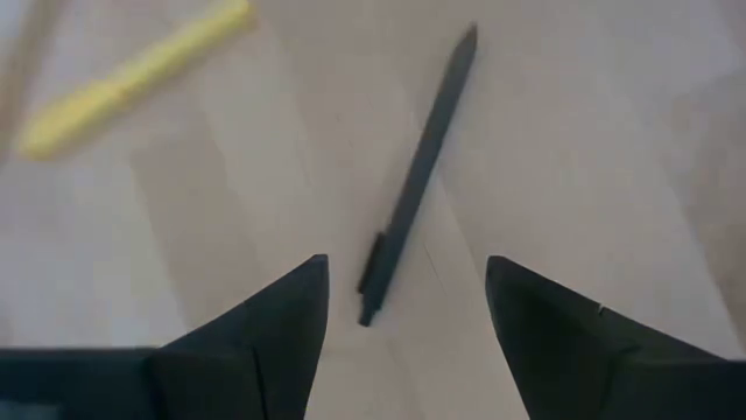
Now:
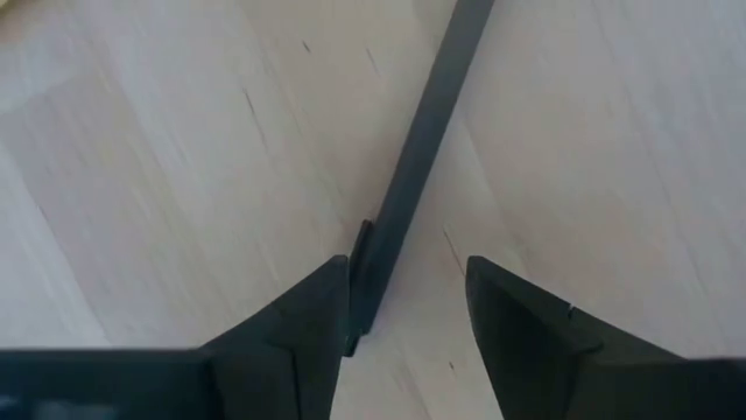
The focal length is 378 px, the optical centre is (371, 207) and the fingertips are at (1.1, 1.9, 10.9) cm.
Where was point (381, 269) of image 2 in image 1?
[388, 266]
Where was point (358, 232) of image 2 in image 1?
[373, 240]
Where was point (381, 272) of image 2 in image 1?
[388, 268]
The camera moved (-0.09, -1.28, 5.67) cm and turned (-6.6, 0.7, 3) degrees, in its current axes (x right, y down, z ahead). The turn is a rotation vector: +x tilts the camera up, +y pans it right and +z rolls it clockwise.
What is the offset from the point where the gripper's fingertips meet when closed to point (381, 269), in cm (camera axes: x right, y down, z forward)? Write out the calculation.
Same point in image 1: (388, 266)
Lens distortion: small
Without the rotation = (388, 266) rotated by (6.6, -0.7, -3) degrees = (385, 221)
Parallax in y = 221 − 269 = -48 px
Pixels from centre = 221 − 207 = 14 px
Depth = (focal length × move down − pixels from centre × move ahead) ÷ parallax = (378 × (-1.28) − 14 × 5.67) ÷ (-48) = (-483.84 − 79.38) ÷ (-48) = -563.22 ÷ (-48) = 11.7 cm
Right of the camera = (x − centre x) × depth ÷ focal length = (381 − 371) × 11.7 ÷ 378 = 0.3 cm
Down from the camera = (y − centre y) × depth ÷ focal length = (269 − 207) × 11.7 ÷ 378 = 1.9 cm
Offset = (right, down, depth) − fingertips = (0.3, 1.9, 11.7) − (1.1, 1.9, 10.9) = (-0.8, 0.0, 0.8) cm
Between the fingers? maybe
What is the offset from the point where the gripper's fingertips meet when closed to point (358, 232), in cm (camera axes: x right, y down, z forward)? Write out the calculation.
Same point in image 1: (373, 240)
Lens distortion: small
Without the rotation = (373, 240) rotated by (6.6, -0.7, -3) degrees = (369, 196)
Parallax in y = 196 − 232 = -36 px
Pixels from centre = 196 − 207 = -11 px
Depth = (focal length × move down − pixels from centre × move ahead) ÷ parallax = (378 × (-1.28) − (-11) × 5.67) ÷ (-36) = (-483.84 − (-62.37)) ÷ (-36) = -421.47 ÷ (-36) = 11.7 cm
Right of the camera = (x − centre x) × depth ÷ focal length = (358 − 371) × 11.7 ÷ 378 = -0.4 cm
Down from the camera = (y − centre y) × depth ÷ focal length = (232 − 207) × 11.7 ÷ 378 = 0.8 cm
Offset = (right, down, depth) − fingertips = (-0.4, 0.8, 11.7) − (1.1, 1.9, 10.9) = (-1.5, -1.1, 0.8) cm
Between the fingers? maybe
